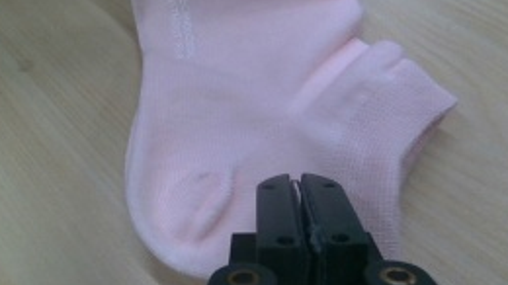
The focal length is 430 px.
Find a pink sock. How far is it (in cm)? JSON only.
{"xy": [272, 98], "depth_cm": 13.6}
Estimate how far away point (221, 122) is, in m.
0.130
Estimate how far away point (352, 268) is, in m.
0.071
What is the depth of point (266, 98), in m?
0.136
